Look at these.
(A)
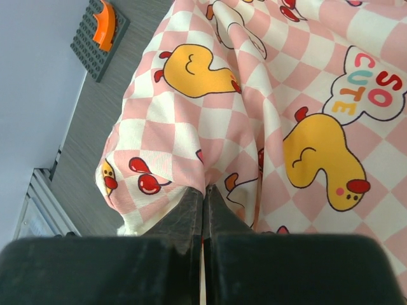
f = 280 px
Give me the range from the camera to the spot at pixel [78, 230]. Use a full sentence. The camera is separated from the spot at pixel [78, 230] by 21.7 inches.
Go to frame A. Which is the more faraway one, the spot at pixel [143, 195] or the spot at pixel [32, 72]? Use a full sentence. Checking the spot at pixel [143, 195] against the spot at pixel [32, 72], the farther from the camera turns out to be the spot at pixel [32, 72].
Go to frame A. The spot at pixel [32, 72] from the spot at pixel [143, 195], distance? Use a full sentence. A string stretched from the spot at pixel [32, 72] to the spot at pixel [143, 195] would measure 21.9 inches.
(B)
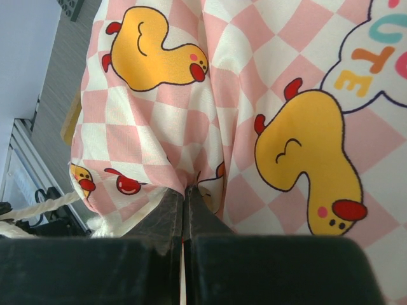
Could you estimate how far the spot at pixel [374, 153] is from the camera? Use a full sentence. The distance between the lens and the spot at pixel [374, 153] is 3.9 inches.
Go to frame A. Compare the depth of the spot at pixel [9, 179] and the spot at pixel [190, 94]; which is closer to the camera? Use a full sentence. Of the spot at pixel [9, 179] and the spot at pixel [190, 94], the lower depth value goes to the spot at pixel [190, 94].
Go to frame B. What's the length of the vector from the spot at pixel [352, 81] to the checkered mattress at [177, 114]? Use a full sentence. The checkered mattress at [177, 114] lies at a distance from the spot at pixel [352, 81] of about 2.7 inches.
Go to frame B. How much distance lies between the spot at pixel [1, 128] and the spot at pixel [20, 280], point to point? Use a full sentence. The straight-line distance between the spot at pixel [1, 128] and the spot at pixel [20, 280] is 28.8 inches.
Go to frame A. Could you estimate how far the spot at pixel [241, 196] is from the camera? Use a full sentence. Seen from the camera, the spot at pixel [241, 196] lies at a depth of 5.8 inches.
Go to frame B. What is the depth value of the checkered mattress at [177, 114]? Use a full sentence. From the lens, the checkered mattress at [177, 114] is about 4.7 inches away.
